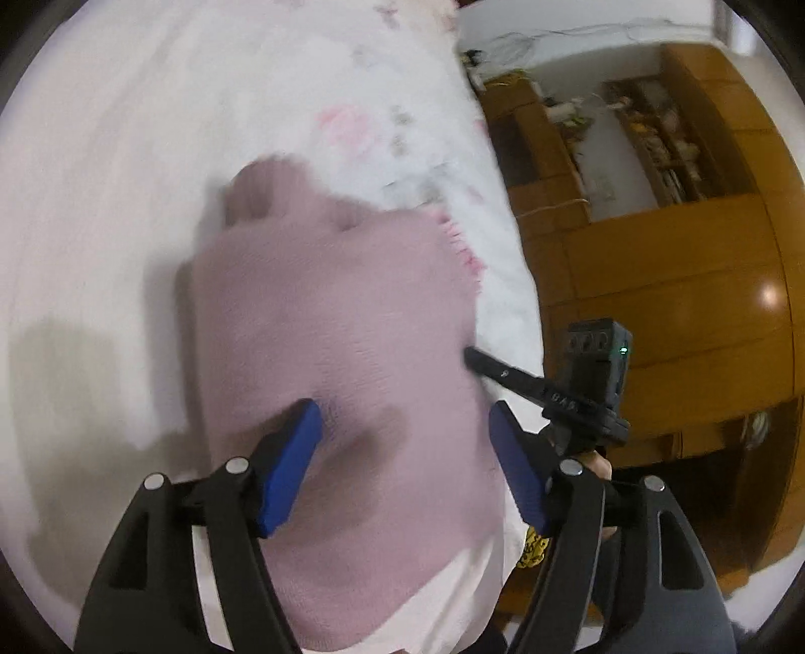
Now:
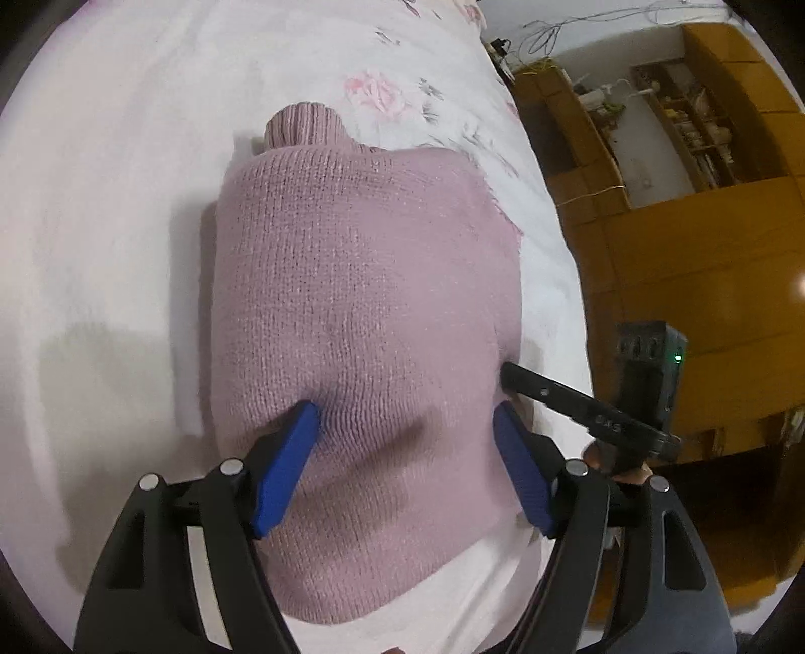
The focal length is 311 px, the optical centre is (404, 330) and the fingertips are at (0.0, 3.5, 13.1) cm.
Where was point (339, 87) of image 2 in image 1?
[313, 121]
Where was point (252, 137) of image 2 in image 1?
[222, 186]
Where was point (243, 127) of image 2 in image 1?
[214, 172]
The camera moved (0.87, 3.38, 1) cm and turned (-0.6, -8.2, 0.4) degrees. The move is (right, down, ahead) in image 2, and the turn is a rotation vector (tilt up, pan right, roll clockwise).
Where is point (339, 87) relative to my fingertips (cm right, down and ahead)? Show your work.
Same point in image 1: (313, 121)
Lens distortion: too large to triangulate
Estimated depth: about 20.0 cm
Right of the camera: about -5.5 cm
Down from the camera: about -20.8 cm
Offset = (right, down, depth) - fingertips = (-5.5, -20.8, 20.0) - (0.0, 3.5, 13.1) = (-5.5, -24.3, 6.9) cm
If I closed now, would that point be between the fingertips? no
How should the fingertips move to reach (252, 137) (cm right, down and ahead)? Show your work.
Same point in image 1: (222, 186)
Lens distortion: too large to triangulate
Estimated depth: about 14.4 cm
Right of the camera: about -9.2 cm
Down from the camera: about -11.7 cm
Offset = (right, down, depth) - fingertips = (-9.2, -11.7, 14.4) - (0.0, 3.5, 13.1) = (-9.2, -15.2, 1.3) cm
If I closed now, would that point be between the fingertips? no
